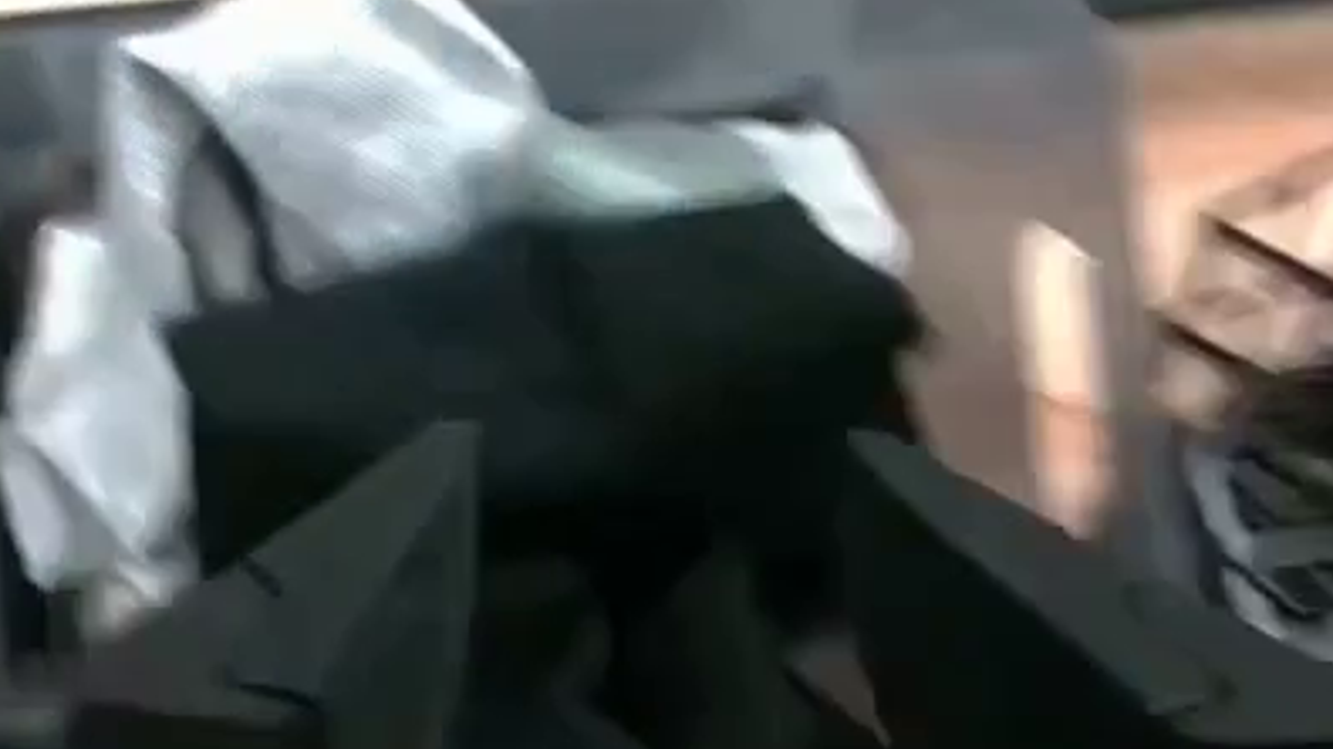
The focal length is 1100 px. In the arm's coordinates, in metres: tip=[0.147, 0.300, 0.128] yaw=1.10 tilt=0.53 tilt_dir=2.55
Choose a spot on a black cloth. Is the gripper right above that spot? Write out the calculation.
Black cloth: pixel (585, 369)
Going straight down, the gripper lands at: (602, 499)
Offset right in the image: about -0.003 m
Offset up in the image: about 0.019 m
Image right, in the arm's axes = (cos(yaw), sin(yaw)) = (cos(1.10), sin(1.10)) = (0.454, 0.891)
Image up, in the arm's axes = (-sin(yaw), cos(yaw)) = (-0.891, 0.454)
Move = offset right * image right + offset up * image up = -0.003 * (0.454, 0.891) + 0.019 * (-0.891, 0.454) = (-0.018, 0.006) m
Target = tip + move = (0.147, 0.300) + (-0.018, 0.006) = (0.129, 0.306) m
Length of the move = sqrt((-0.018)^2 + 0.006^2) = 0.019 m
Lined up (within 0.02 m)? 0.019 < 0.02, so yes
